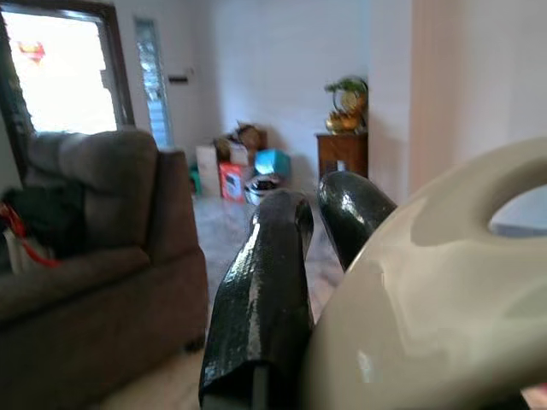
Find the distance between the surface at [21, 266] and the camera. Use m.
1.059 m
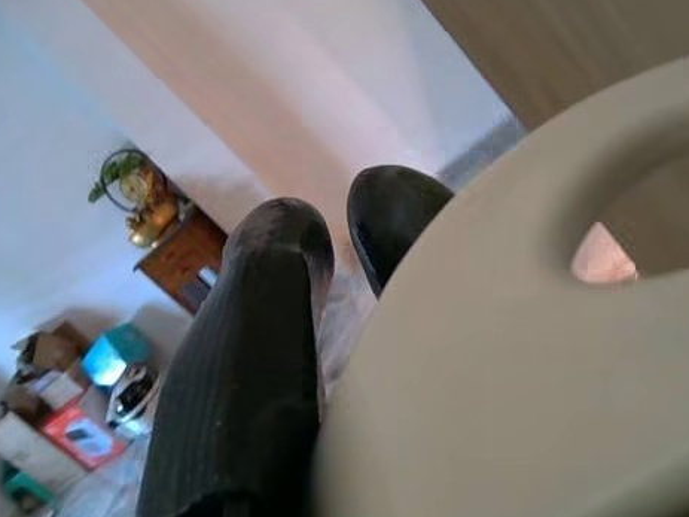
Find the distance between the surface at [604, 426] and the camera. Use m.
0.071 m
